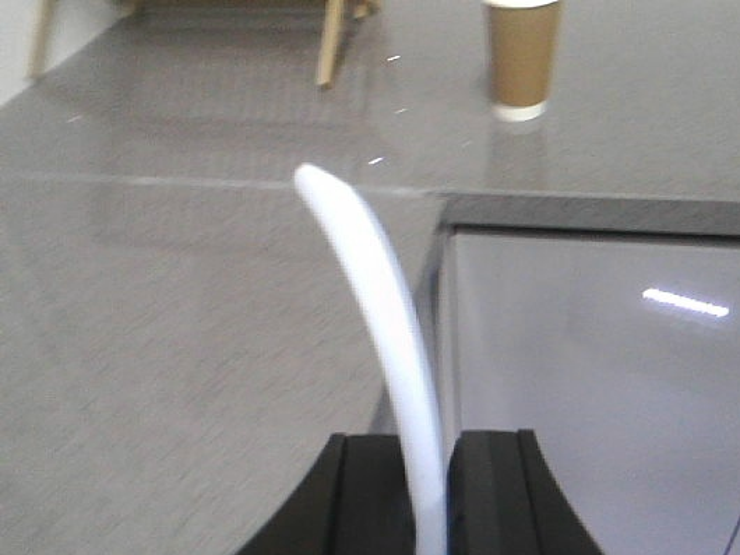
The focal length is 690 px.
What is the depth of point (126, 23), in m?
1.135
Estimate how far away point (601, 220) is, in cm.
71.1
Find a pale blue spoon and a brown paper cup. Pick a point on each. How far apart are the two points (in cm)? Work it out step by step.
Pale blue spoon: pixel (388, 315), depth ≈ 10.3 cm
Brown paper cup: pixel (524, 58), depth ≈ 76.7 cm
Difference in the image plane ≈ 30.2 cm
Depth difference = 76.7 - 10.3 = 66.4 cm
Straight-line distance = sqrt(difference in the image plane^2 + depth difference^2) = sqrt(30.2^2 + 66.4^2) = 72.9 cm
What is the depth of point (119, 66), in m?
1.004
